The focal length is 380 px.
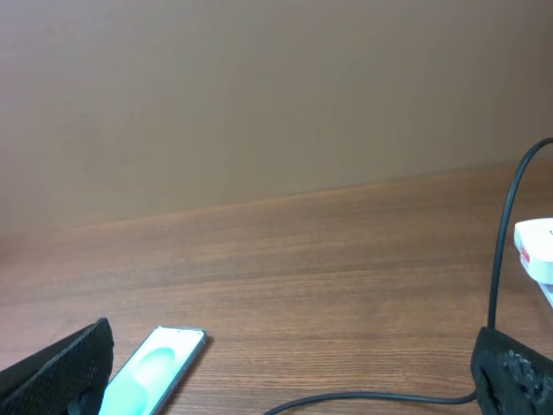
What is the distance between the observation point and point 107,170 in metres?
0.711

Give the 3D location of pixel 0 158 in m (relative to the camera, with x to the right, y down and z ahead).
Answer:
(-0.536, -0.095, 0.746)

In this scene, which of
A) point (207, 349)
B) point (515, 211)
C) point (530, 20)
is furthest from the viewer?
point (530, 20)

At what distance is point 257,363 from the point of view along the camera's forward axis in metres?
0.334

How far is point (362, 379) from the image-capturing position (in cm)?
29.0

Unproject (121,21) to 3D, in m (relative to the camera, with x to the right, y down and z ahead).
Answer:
(-0.236, -0.285, 0.578)

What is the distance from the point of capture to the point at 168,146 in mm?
664

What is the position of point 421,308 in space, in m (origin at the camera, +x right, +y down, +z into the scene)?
(0.134, 0.094, 0.340)

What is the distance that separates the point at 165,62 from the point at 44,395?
0.601 metres

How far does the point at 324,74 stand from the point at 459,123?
218mm

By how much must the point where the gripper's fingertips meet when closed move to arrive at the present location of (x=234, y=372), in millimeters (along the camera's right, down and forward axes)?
(-41, 111, 237)

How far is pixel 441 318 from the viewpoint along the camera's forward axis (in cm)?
32.3

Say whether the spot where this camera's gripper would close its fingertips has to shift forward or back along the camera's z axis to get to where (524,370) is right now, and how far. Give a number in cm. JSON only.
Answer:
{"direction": "back", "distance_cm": 2.3}

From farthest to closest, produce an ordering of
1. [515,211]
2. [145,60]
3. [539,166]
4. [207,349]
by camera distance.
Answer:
[145,60] → [539,166] → [515,211] → [207,349]

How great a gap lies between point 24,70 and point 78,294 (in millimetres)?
403

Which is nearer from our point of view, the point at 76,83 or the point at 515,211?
the point at 515,211

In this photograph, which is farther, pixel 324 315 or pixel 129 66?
pixel 129 66

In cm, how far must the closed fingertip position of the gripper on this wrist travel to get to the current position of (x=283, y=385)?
23.8

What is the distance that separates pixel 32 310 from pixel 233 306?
304 millimetres

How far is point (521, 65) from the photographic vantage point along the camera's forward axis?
0.501 meters

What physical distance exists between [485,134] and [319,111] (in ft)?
0.837

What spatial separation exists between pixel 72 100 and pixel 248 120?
31.4 centimetres

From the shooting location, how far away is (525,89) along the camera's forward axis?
0.513 meters

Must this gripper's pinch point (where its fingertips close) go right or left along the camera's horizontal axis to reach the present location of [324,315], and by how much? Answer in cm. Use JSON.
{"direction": "right", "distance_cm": 4.3}

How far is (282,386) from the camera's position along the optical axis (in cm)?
30.5

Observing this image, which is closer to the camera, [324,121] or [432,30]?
[432,30]

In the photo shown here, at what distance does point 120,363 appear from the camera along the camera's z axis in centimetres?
37.9
